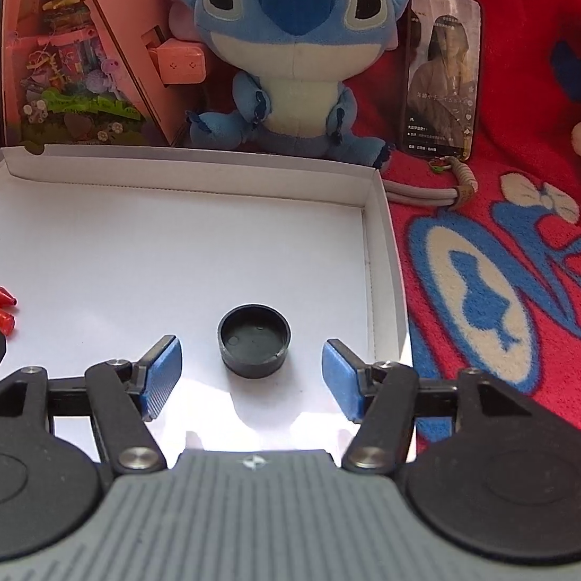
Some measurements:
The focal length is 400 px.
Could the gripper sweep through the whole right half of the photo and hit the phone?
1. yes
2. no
1
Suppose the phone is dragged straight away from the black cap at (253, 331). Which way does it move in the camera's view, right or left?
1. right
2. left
1
